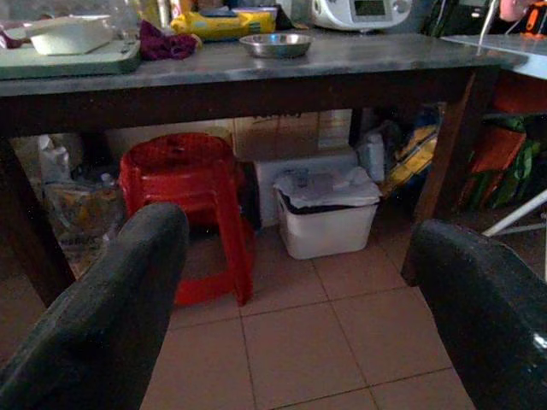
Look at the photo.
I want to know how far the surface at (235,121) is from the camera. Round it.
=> roughly 45 inches
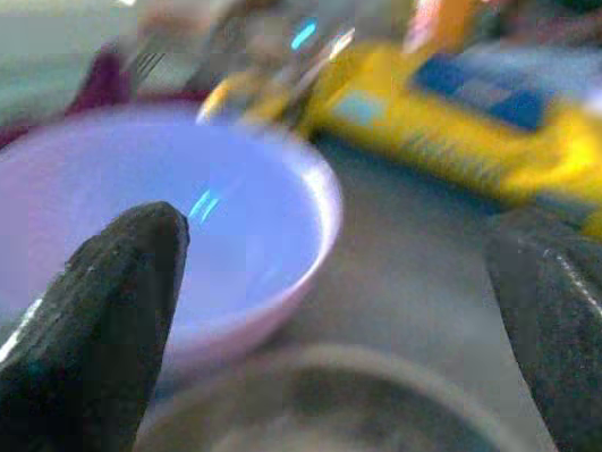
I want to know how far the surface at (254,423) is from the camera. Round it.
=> roughly 6 inches
